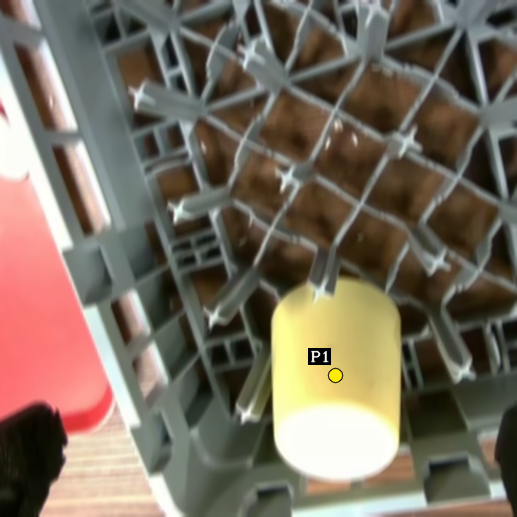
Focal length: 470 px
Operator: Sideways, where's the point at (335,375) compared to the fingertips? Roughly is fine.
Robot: right by 25 mm
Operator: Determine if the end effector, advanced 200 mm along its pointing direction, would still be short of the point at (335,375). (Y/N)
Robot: N
